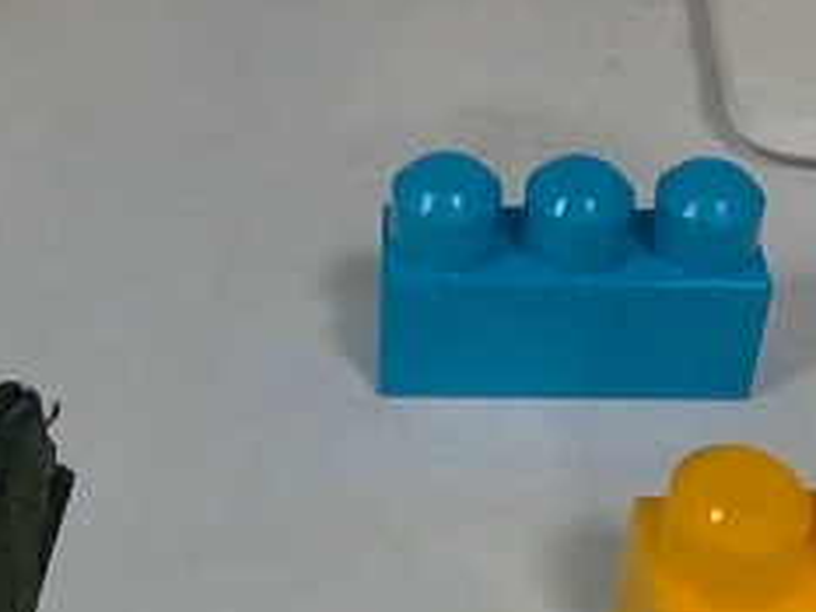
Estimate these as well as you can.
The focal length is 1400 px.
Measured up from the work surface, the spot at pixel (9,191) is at 0 in.
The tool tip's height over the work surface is 7 in.
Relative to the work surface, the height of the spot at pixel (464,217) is 2 in.
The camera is 10 in above the work surface.
